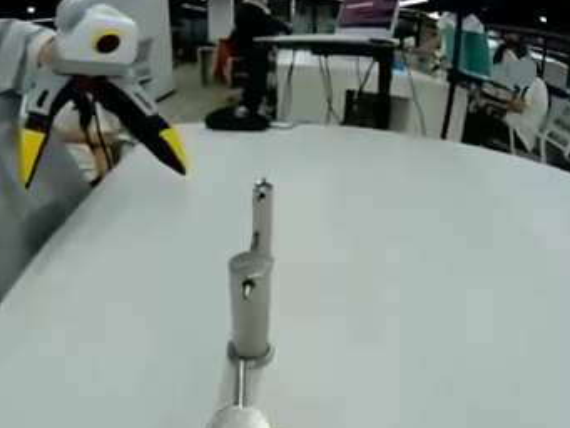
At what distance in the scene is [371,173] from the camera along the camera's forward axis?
447 millimetres

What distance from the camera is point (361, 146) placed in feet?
1.794

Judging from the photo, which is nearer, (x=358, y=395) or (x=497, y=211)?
(x=358, y=395)

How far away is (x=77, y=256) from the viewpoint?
260 millimetres

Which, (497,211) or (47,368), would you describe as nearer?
(47,368)

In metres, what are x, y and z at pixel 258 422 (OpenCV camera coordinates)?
(-0.006, 0.061, 0.092)

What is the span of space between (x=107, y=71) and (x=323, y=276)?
9.36 inches

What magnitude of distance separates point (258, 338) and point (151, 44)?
16.001 feet

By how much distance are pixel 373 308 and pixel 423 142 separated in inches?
18.68

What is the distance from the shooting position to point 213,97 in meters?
4.562

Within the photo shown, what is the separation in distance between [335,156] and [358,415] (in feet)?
1.258

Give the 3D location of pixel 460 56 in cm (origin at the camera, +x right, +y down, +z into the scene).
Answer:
(95.1, -87.9, 160.2)

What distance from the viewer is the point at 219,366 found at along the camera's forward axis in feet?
0.585

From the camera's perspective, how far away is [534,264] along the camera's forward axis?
29.7 centimetres

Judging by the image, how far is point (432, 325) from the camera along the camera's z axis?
0.218 metres

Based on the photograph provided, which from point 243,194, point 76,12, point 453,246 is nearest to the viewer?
point 76,12

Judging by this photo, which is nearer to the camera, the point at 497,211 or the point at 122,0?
the point at 497,211

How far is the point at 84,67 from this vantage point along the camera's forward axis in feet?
0.771

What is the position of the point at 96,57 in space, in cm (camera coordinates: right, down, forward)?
(-13.7, -12.9, 22.9)

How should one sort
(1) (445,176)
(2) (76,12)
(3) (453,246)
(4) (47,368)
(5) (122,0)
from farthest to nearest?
1. (5) (122,0)
2. (1) (445,176)
3. (3) (453,246)
4. (2) (76,12)
5. (4) (47,368)

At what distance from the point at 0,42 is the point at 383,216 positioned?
0.460 m

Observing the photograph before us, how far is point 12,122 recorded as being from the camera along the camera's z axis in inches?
11.53
